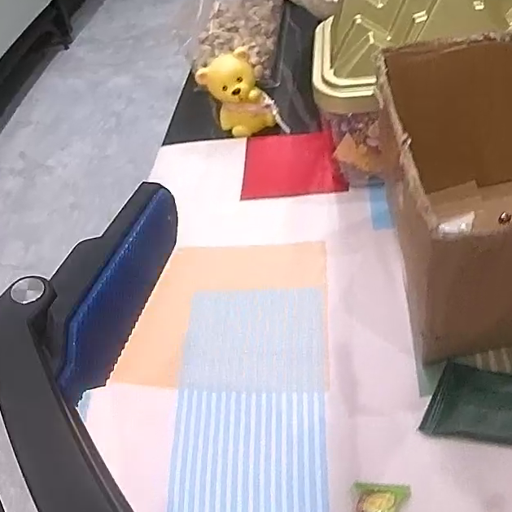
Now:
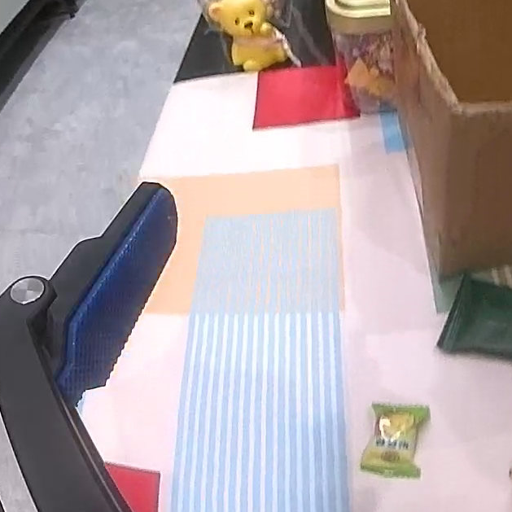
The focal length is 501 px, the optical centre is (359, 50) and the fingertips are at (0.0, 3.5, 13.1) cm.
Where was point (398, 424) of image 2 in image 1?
[379, 503]
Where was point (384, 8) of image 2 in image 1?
[372, 89]
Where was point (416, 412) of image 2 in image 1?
[397, 491]
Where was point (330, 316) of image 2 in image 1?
[315, 395]
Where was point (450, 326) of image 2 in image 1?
[432, 410]
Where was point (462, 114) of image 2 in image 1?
[442, 238]
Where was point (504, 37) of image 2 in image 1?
[494, 120]
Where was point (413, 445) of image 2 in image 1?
out of view
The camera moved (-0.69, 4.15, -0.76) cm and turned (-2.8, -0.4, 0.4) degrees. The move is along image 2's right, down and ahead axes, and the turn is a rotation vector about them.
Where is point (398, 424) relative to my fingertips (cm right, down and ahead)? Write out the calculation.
Match in image 1: (379, 503)
Lens distortion: too large to triangulate
Estimated depth ~ 20.8 cm
Right of the camera ~ 2.0 cm
Down from the camera ~ 19.5 cm
Offset = (right, down, depth) - fingertips = (2.0, 19.5, 20.8) - (0.0, 3.5, 13.1) = (2.0, 16.0, 7.7) cm
If I closed now, would that point be between the fingertips? no
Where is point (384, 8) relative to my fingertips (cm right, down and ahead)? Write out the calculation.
Match in image 1: (372, 89)
Lens distortion: small
Without the rotation = (372, 89) rotated by (2.8, 0.4, -0.4) degrees = (376, 64)
Parallax in y = 64 - 8 = 56 px
Pixels from centre = 64 - 50 = 14 px
Depth = (focal length * move down - pixels from centre * move ahead) / parallax = (501 * 4.15 - 14 * (-0.76)) / 56 = (2079.15 - (-10.64)) / 56 = 2089.79 / 56 = 37.3 cm
Right of the camera = (x - centre x) * depth / focal length = (384 - 359) * 37.3 / 501 = 1.9 cm
Down from the camera = (y - centre y) * depth / focal length = (8 - 50) * 37.3 / 501 = -3.1 cm
Offset = (right, down, depth) - fingertips = (1.9, -3.1, 37.3) - (0.0, 3.5, 13.1) = (1.9, -6.6, 24.2) cm
If I closed now, would that point be between the fingertips? no
